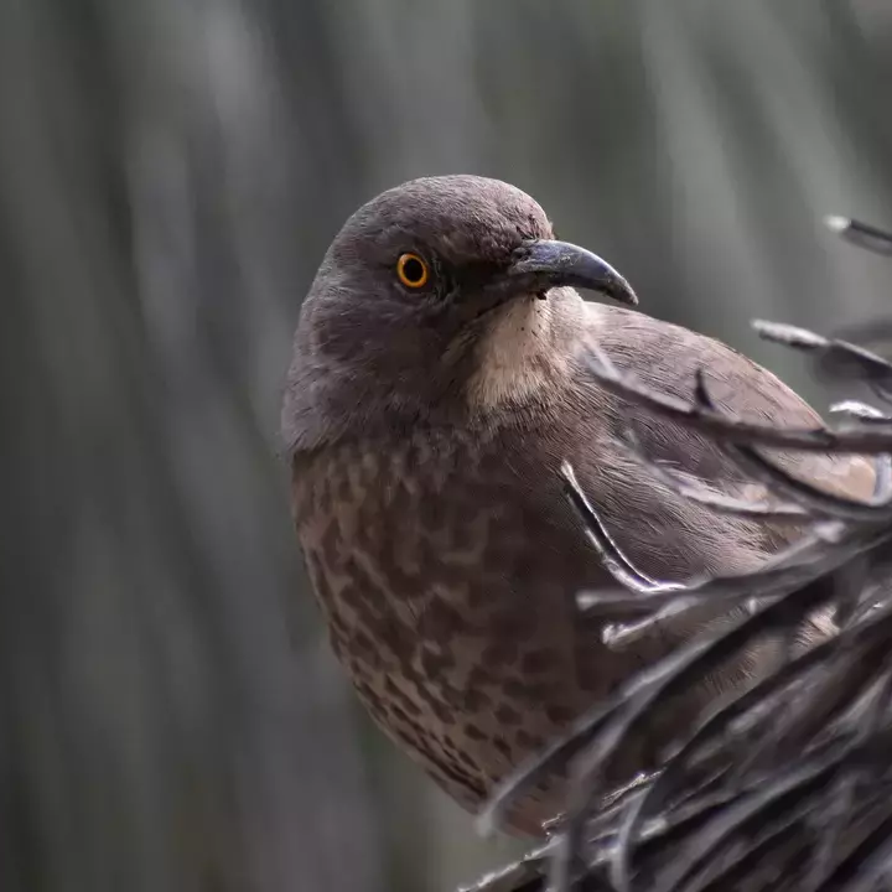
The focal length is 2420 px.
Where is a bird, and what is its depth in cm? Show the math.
Location: (486, 485)
Edge pixels: (442, 180), (558, 813)
Apparent span = √((558 − 442)² + (813 − 180)²) = 644 px
Physical span ≈ 10.5 cm
Distance from the camera = focal length × physical span / apparent span = 2420 × 10.5 / 644 = 39.5 cm
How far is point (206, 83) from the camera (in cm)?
51.1
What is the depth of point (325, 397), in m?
0.412
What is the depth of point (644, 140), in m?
0.535
